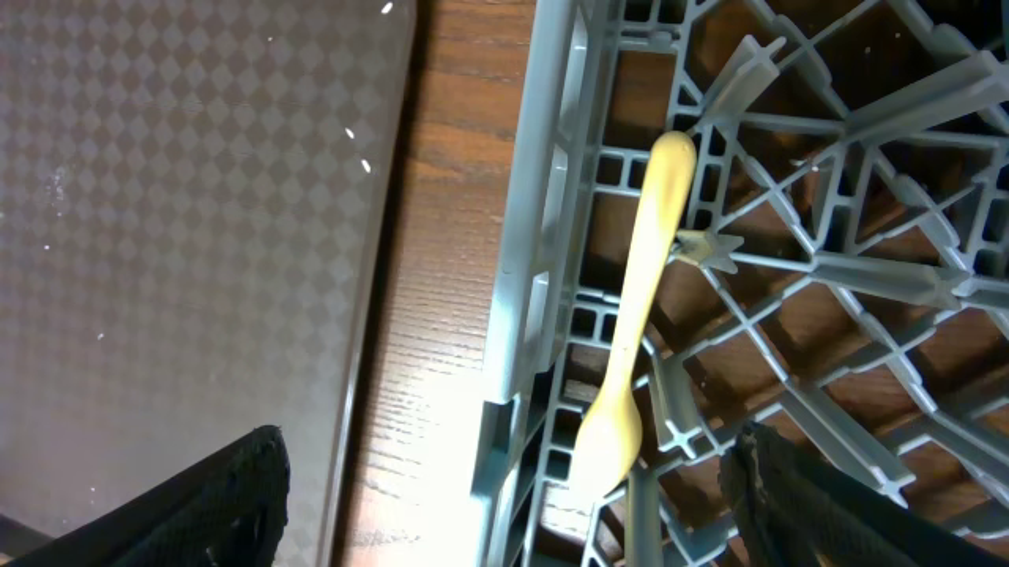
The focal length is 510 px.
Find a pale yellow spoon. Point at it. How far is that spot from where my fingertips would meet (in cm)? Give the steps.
Where the fingertips would meet: pixel (498, 469), depth ≈ 9.5 cm
Pale yellow spoon: pixel (607, 443), depth ≈ 20.9 cm
Ahead = object depth − fingertip depth = 20.9 − 9.5 = 11.4 cm
Right of the fingertips ≈ 4.4 cm
Down from the fingertips ≈ 3.1 cm
Distance = √(ahead² + right² + down²) = √(11.4² + 4.4² + 3.1²) = 12.6 cm
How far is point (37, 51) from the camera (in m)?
0.30
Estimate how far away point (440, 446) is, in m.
0.27
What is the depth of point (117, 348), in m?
0.31
